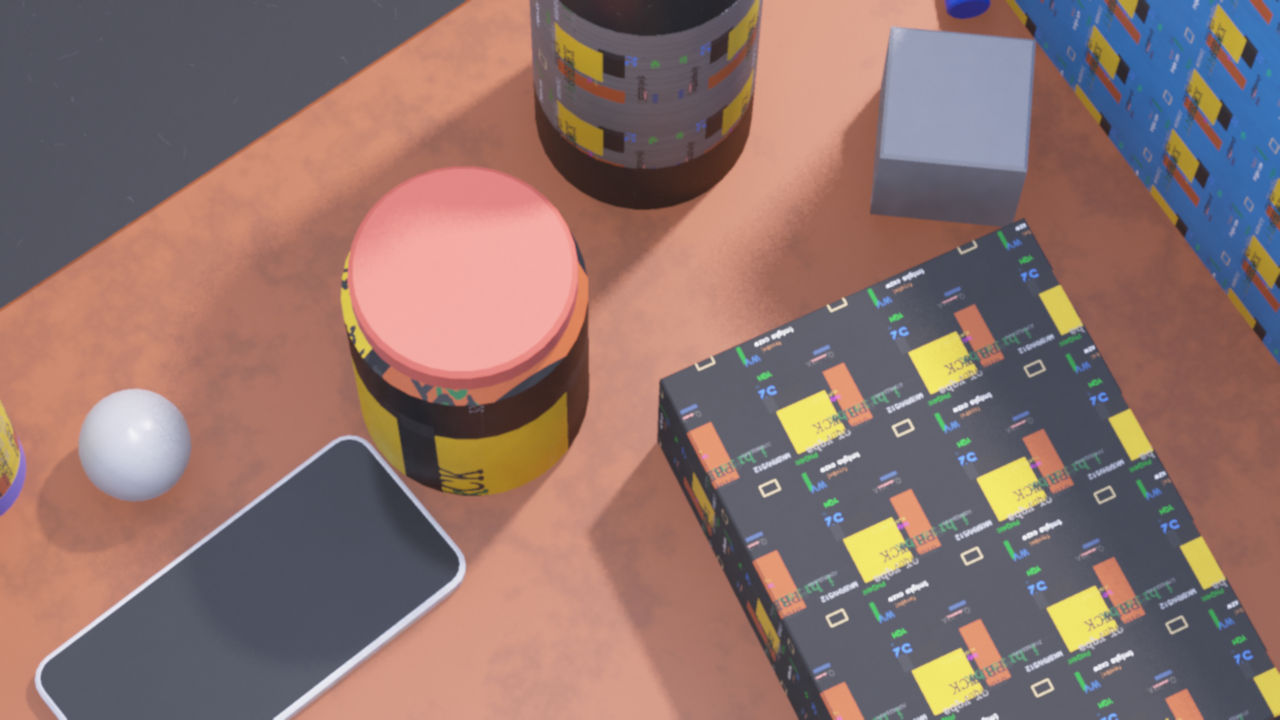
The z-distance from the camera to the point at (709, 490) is 1.3 m.
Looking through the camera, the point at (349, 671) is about 1.3 m away.
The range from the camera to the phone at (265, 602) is 1.3 m.
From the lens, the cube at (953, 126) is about 1.3 m away.
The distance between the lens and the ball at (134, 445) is 1.3 m.
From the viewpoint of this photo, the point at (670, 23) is 1.2 m away.
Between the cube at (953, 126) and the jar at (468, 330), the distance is 0.2 m.
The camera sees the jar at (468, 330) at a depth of 1.2 m.
